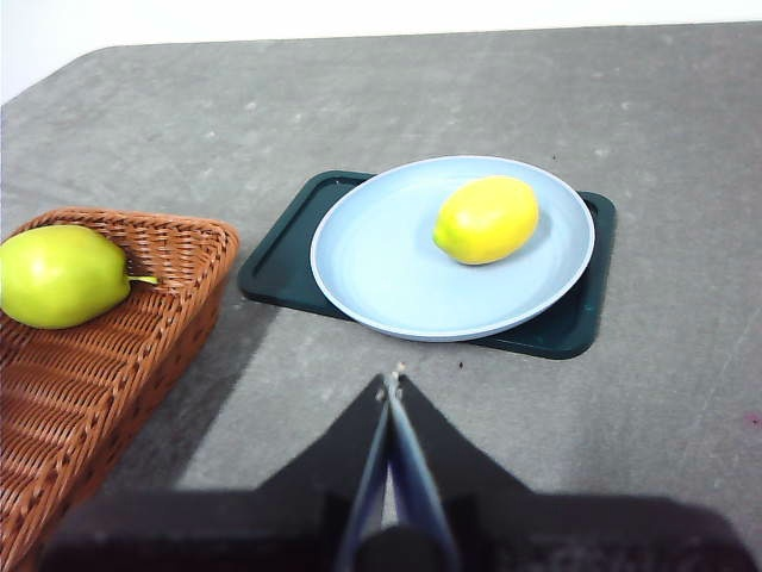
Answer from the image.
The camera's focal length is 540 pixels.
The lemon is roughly 69 mm across.
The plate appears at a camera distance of 391 mm.
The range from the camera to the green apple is 358 mm.
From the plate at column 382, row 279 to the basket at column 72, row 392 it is 222 mm.
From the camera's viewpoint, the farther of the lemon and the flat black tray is the flat black tray.
